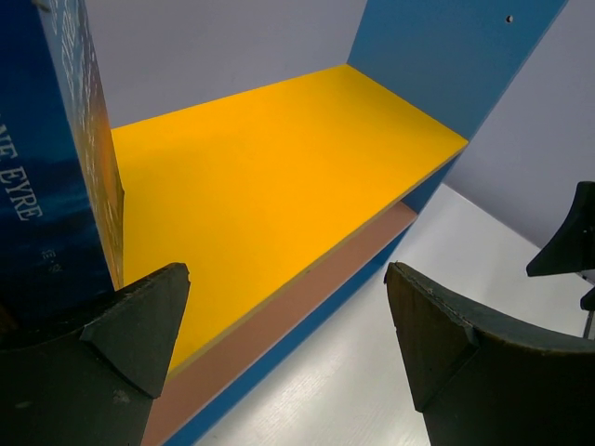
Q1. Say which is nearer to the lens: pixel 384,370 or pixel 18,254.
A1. pixel 18,254

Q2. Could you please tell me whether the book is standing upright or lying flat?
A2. It's standing upright.

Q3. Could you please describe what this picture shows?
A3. A dark gripper's two fingers are in front of a yellow shelf with blue side panels, with a dark book standing at the left and a pale floor below.

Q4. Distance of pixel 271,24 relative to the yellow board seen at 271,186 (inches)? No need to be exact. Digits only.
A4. 16

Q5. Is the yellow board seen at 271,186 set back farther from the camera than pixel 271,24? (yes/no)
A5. no

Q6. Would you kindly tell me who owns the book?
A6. Sorry, the photo can't show that.

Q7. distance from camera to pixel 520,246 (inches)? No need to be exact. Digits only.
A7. 30

